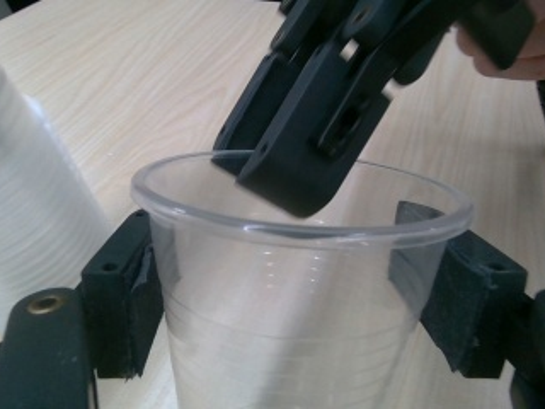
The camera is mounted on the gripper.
| lens-to-surface at 22,152 distance (cm) | 12 |
| viewer distance to the surface at 518,62 (cm) | 14 |
| camera-to-surface at 237,276 distance (cm) | 6 |
| Distance (the surface at 518,62, the surface at 225,317) (cm) | 14 |
| depth of the surface at 229,104 (cm) | 30 |
